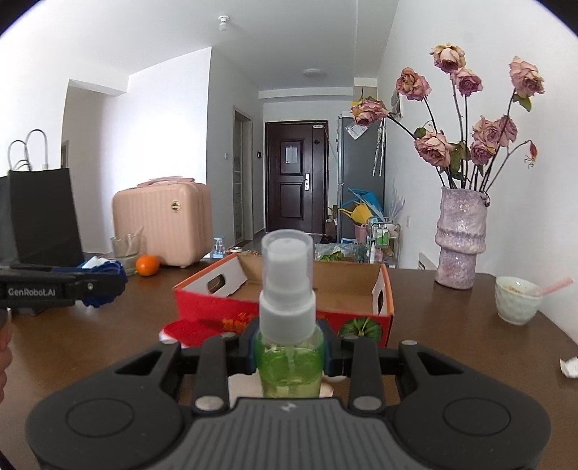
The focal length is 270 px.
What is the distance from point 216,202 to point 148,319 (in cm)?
292.7

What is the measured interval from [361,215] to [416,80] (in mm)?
2348

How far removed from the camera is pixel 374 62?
2547 mm

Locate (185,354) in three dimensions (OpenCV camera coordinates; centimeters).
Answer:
(-3.7, 3.3, 8.6)

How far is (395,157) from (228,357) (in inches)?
105.42

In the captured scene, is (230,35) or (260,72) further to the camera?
(260,72)

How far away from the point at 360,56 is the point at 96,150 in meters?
3.803

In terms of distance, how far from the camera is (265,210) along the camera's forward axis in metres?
5.065

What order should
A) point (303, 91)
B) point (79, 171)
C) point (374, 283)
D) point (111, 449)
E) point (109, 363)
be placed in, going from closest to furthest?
point (111, 449), point (109, 363), point (374, 283), point (79, 171), point (303, 91)

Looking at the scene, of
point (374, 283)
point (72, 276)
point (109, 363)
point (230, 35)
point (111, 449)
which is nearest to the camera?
point (111, 449)

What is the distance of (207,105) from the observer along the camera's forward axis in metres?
2.565

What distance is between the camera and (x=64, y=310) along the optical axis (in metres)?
0.431

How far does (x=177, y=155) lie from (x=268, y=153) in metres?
2.324

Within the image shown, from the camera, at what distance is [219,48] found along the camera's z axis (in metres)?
2.409

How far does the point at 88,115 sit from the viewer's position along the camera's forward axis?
2776 millimetres

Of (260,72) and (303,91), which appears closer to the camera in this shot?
(260,72)

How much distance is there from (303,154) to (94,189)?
361.8 cm

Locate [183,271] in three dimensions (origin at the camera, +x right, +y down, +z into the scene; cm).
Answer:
(-29.1, 2.9, 69.6)

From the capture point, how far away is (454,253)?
0.556m

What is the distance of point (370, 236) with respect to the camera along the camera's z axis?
7.050 ft

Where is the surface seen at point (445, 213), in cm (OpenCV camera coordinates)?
(37.0, -11.4, 55.6)

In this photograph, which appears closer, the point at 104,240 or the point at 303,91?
the point at 104,240

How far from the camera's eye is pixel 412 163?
1.739 metres
